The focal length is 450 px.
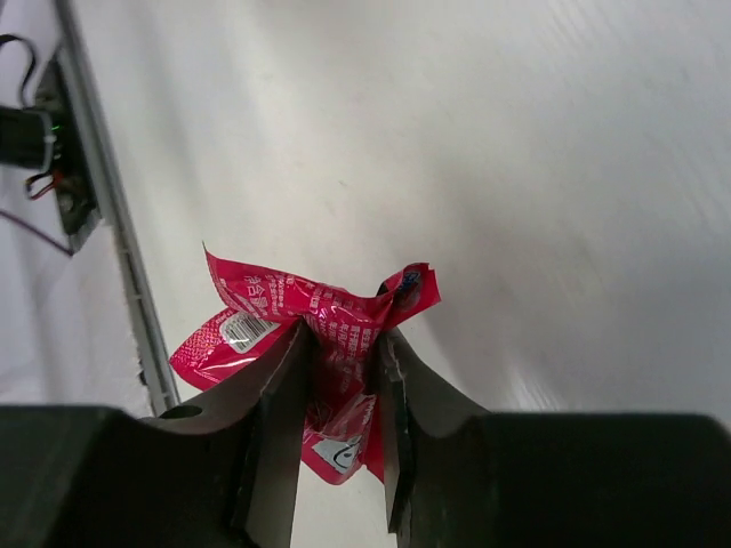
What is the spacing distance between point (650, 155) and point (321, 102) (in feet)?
0.564

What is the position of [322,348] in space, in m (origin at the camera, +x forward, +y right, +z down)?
(0.131, -0.013, 0.020)

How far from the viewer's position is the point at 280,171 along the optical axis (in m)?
0.281

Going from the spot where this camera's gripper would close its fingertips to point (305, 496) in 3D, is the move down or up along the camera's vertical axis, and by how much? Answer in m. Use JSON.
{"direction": "down", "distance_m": 0.114}

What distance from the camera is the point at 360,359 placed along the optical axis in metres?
0.128

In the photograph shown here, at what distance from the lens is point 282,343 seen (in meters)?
0.118

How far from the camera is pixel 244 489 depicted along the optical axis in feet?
0.205

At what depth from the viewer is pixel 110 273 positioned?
0.429 metres

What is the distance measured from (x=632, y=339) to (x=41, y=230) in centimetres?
64.1

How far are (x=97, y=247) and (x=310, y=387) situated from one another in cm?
41.1

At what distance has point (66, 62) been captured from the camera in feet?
1.564

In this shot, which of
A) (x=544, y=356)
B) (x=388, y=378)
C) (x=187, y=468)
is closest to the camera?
(x=187, y=468)

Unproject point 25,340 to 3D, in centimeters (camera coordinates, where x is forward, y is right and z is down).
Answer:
(59.2, -45.5, 8.0)

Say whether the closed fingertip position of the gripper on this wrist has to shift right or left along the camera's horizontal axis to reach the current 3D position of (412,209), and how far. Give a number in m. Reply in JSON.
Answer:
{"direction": "right", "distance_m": 0.030}

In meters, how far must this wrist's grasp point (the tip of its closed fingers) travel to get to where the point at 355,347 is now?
0.024

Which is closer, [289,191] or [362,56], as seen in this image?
[362,56]

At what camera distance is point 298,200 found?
0.889ft

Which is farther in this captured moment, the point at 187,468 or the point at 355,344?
the point at 355,344

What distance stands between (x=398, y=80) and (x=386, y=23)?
32 millimetres

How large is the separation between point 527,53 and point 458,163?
0.173 feet

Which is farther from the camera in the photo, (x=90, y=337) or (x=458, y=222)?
(x=90, y=337)

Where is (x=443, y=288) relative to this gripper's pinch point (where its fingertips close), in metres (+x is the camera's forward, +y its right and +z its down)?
(0.063, 0.043, -0.013)

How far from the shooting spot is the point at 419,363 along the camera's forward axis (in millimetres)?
104

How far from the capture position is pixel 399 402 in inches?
3.23

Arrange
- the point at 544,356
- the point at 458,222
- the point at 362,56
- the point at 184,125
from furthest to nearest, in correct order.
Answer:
the point at 184,125, the point at 362,56, the point at 458,222, the point at 544,356

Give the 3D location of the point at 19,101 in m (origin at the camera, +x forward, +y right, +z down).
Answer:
(0.563, -0.440, -0.229)

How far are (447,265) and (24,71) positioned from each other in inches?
25.59
